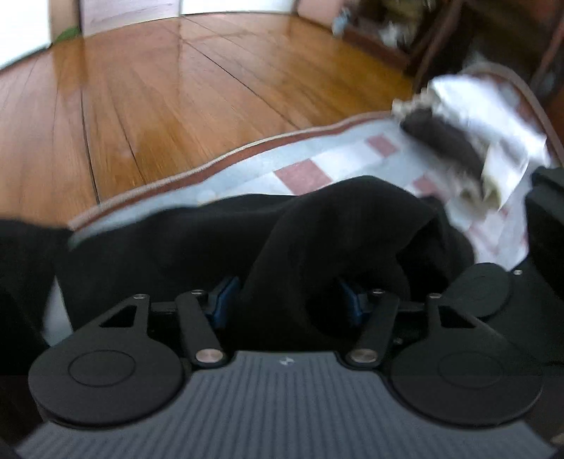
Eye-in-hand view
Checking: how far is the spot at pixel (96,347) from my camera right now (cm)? 5.6
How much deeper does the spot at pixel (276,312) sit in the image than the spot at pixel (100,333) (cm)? 4.4
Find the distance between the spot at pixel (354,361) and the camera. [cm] 6.2
